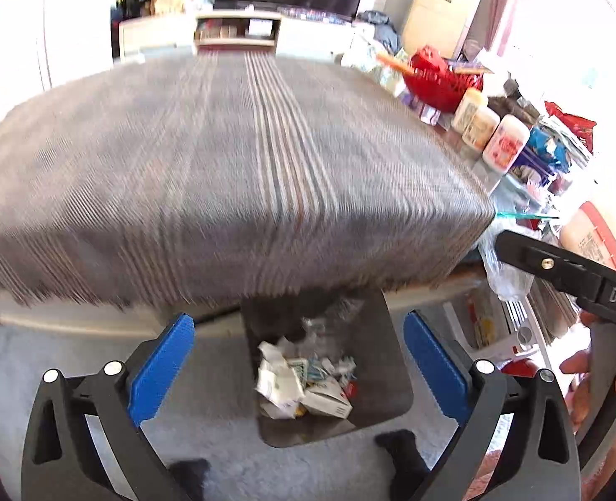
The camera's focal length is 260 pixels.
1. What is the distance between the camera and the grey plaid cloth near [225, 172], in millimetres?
~201 mm
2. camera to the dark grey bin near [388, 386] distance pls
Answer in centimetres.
~29 cm
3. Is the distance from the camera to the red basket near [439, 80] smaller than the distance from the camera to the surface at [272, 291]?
no
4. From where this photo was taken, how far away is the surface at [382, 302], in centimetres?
~35 cm
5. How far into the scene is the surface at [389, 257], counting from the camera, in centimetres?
~29 cm
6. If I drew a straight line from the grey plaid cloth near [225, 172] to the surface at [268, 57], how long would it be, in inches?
~18 in
